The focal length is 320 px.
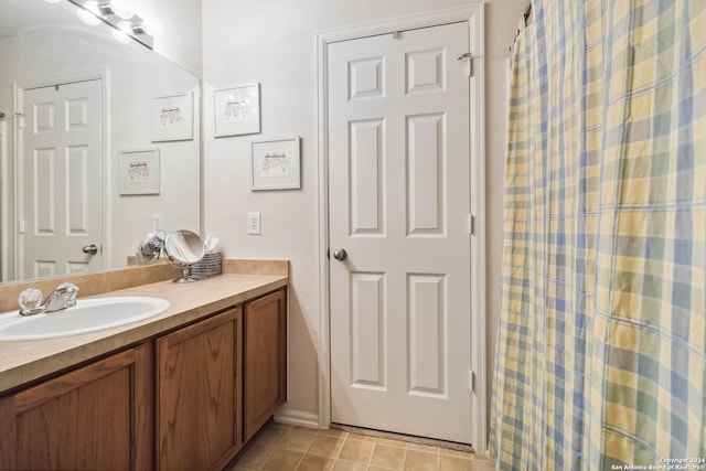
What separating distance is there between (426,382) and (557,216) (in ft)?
3.62

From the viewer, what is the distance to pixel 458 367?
1.60 meters

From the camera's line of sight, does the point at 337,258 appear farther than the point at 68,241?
Yes

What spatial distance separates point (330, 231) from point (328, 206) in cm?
13

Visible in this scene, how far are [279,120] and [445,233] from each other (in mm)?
1117

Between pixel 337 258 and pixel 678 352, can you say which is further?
pixel 337 258

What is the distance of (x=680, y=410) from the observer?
49 centimetres

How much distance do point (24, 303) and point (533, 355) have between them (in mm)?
1734

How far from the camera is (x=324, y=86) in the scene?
1.75 m

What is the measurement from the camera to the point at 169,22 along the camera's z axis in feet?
5.83

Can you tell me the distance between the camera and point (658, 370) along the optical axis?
535 mm

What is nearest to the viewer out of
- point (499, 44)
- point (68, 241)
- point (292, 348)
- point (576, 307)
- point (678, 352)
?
point (678, 352)

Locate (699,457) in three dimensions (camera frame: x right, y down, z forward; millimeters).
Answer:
(489, 312, 449)

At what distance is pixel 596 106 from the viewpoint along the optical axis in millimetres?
724

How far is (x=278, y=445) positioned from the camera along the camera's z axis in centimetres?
163

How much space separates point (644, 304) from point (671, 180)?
0.70ft

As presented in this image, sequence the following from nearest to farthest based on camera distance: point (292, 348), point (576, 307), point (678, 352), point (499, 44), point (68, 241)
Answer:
point (678, 352)
point (576, 307)
point (68, 241)
point (499, 44)
point (292, 348)

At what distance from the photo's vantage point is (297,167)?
1788 millimetres

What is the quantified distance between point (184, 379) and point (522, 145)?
63.4 inches

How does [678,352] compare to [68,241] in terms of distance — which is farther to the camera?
[68,241]

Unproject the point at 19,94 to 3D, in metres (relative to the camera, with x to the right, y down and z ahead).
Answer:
(-1.17, -0.49, 1.12)

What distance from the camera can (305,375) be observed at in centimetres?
182

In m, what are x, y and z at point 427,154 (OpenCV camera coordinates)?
(0.38, -0.41, 1.62)
